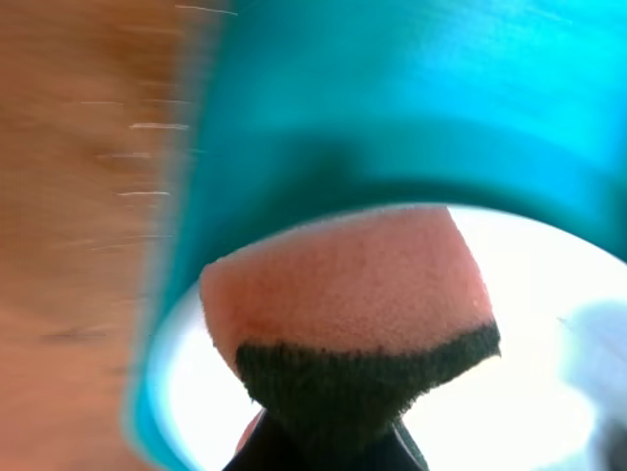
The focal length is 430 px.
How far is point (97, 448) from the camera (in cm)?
22.0
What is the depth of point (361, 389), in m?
0.070
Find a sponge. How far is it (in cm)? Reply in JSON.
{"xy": [349, 313], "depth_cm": 7.4}
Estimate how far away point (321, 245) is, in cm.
7.9
